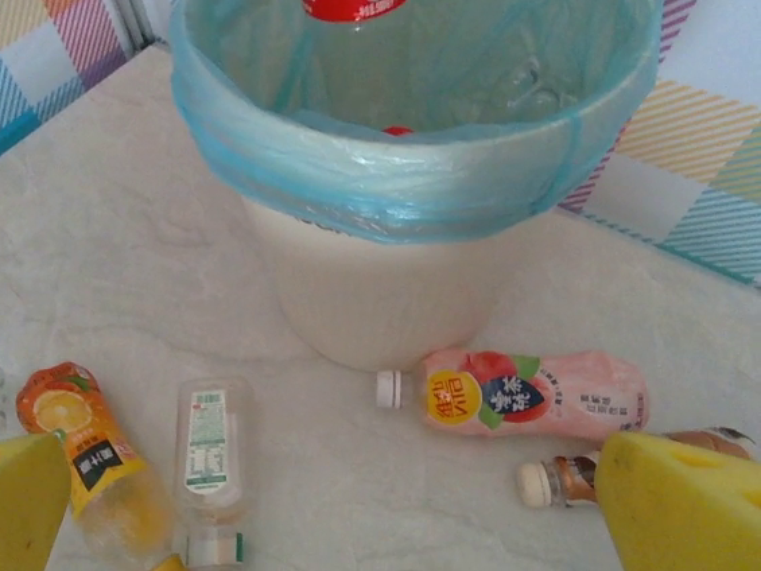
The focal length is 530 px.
Measured sideways from the fingers, the position of the orange bottle located at (121,502) is 5.9 in left.
The alignment correction needed for the white cap located at (532,480) in the tool frame is 6.1 in right and 9.9 in down.
For the fingertips to be even with the white cap located at (532,480), the arm must advance 8.6 in.
The left/right gap between the gripper fingers and the pink bottle located at (589,395) measures 7.9 in right.
According to the wrist camera, the orange bottle located at (121,502) sits relative to the claw's center line at 10.1 in down.
